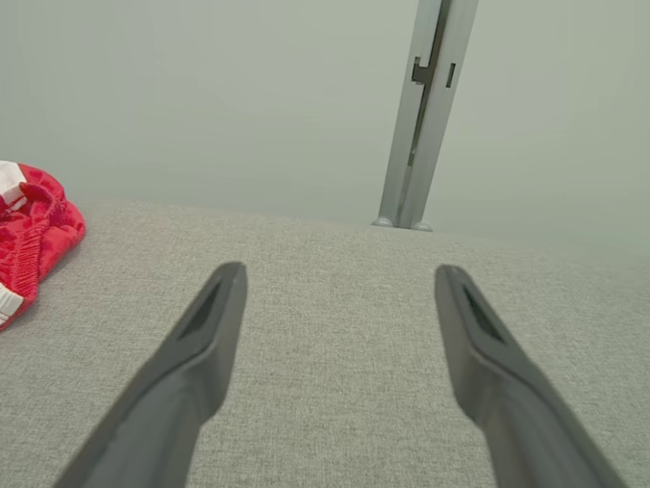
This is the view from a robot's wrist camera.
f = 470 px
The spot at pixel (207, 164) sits 29.3 inches from the camera.
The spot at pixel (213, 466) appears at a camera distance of 8.5 inches.
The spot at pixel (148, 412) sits 2.7 inches from the camera.
